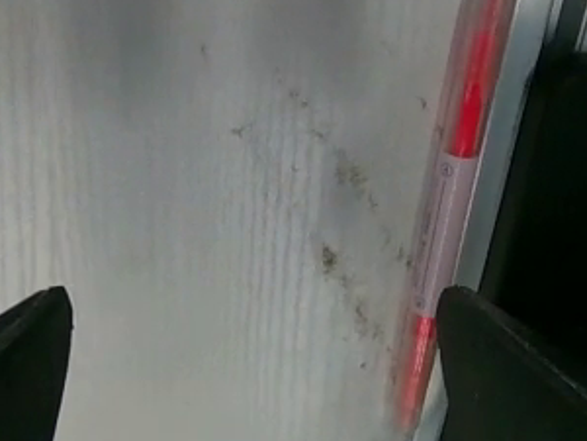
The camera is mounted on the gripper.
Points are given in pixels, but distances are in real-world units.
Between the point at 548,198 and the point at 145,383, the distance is 5 inches.
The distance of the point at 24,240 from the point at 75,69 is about 2 inches.
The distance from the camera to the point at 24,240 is 8 inches.
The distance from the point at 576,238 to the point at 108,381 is 5 inches.
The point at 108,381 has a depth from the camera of 9 inches.
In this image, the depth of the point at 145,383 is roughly 9 inches.
